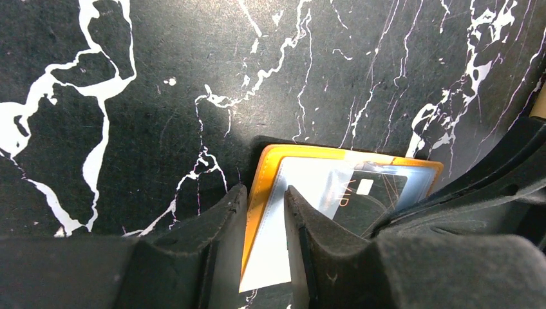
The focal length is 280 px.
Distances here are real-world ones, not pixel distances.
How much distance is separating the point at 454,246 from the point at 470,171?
0.19m

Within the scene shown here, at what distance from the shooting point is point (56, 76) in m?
0.10

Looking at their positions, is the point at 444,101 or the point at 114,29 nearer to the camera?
the point at 114,29

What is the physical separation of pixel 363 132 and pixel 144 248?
15.5 centimetres

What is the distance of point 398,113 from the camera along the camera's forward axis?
6.90 inches

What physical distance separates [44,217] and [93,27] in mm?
80

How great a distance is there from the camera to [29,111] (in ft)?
0.32

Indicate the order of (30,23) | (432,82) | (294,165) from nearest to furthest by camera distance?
1. (30,23)
2. (294,165)
3. (432,82)

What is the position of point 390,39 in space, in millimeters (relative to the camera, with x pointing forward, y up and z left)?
(148, 63, -66)

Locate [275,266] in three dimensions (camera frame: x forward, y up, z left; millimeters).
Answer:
(186, -73, -5)

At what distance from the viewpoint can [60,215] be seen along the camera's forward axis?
0.12m

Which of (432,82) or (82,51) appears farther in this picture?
(432,82)

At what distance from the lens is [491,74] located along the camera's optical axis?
0.20 meters

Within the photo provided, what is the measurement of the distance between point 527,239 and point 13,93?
25.4 centimetres

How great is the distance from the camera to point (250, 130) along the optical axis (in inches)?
5.37

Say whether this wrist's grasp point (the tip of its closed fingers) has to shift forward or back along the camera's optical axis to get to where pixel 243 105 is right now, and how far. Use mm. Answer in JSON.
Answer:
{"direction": "back", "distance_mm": 20}

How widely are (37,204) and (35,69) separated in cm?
5.4

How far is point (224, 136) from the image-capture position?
0.433 feet

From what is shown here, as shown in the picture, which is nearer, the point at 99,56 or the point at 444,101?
the point at 99,56

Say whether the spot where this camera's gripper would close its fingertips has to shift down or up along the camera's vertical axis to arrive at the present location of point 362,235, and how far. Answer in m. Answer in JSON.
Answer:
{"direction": "down", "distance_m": 0.039}

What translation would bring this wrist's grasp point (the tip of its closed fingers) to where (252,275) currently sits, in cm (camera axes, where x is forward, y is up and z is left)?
(3.1, -5.9, 0.8)

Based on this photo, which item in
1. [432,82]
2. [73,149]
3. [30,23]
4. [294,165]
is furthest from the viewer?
[432,82]

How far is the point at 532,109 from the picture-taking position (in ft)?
0.79

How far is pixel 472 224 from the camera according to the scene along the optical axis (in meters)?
0.17

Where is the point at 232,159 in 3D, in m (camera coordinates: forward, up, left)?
(0.139, -0.001, 0.018)

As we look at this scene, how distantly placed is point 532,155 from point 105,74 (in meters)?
0.22

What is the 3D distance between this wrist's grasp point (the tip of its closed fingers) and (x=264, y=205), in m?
0.01
